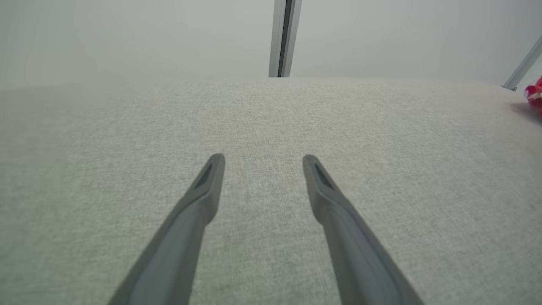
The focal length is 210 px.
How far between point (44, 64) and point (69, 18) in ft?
0.466

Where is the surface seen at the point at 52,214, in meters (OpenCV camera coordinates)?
(-0.137, 0.043, 0.122)

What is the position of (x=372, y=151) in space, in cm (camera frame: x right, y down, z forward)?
(9.3, 0.5, 18.8)

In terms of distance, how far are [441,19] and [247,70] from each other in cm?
63.2

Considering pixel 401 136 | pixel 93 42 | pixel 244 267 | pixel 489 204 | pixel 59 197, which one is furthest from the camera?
pixel 93 42

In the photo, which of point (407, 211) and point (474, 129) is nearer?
point (407, 211)

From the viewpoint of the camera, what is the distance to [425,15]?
0.610 metres

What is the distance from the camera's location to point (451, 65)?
736mm

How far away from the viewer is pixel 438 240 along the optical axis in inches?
5.05

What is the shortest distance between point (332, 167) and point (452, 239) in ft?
0.295

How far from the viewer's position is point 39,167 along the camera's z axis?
150mm

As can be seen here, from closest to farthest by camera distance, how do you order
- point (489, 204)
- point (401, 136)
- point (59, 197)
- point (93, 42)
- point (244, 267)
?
point (244, 267) → point (59, 197) → point (489, 204) → point (401, 136) → point (93, 42)

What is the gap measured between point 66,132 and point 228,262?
19.9 cm

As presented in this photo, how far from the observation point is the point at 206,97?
10.10 inches

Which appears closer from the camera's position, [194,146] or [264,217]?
[264,217]

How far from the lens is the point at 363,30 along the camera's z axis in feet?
1.996

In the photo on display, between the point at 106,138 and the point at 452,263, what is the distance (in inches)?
10.81

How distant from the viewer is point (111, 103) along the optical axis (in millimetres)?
236

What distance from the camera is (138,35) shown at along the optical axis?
1.605 ft

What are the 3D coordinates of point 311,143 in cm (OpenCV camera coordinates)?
(3.7, -0.2, 19.2)

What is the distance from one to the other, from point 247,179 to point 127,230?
0.079 meters

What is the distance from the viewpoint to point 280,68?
2.119ft

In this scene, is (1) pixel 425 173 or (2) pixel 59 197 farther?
(1) pixel 425 173
